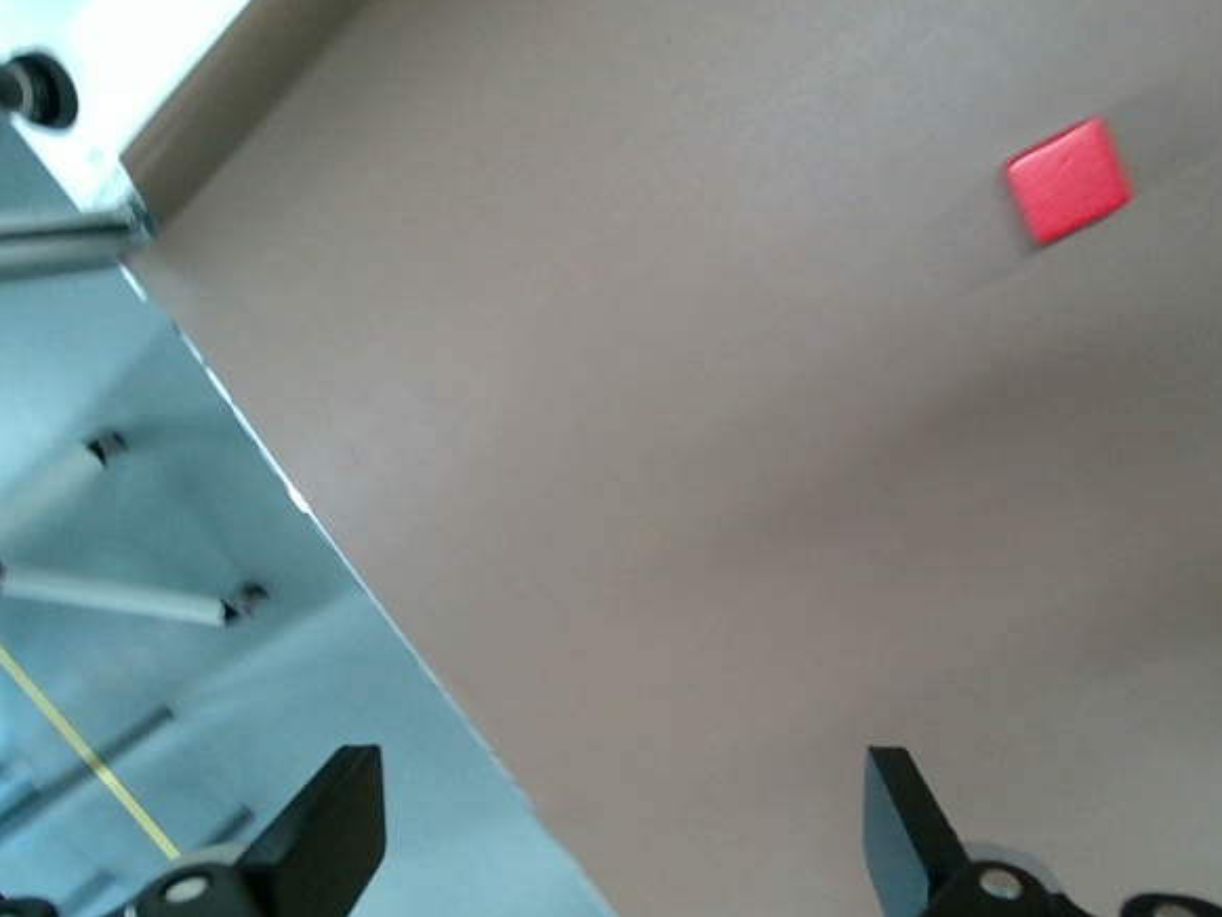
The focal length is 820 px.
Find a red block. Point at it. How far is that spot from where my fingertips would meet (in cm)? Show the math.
Where the fingertips would meet: at (626, 765), depth: about 16.4 cm
Red block: at (1067, 179), depth: about 43.7 cm
Ahead = object depth - fingertip depth = 43.7 - 16.4 = 27.3 cm
Right of the fingertips: about 22.1 cm
Down from the fingertips: about -21.2 cm
Distance = sqrt(ahead^2 + right^2 + down^2) = sqrt(27.3^2 + 22.1^2 + (-21.2)^2) = 41.0 cm
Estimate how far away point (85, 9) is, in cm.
54.7
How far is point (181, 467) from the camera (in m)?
1.896
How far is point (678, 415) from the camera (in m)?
0.596
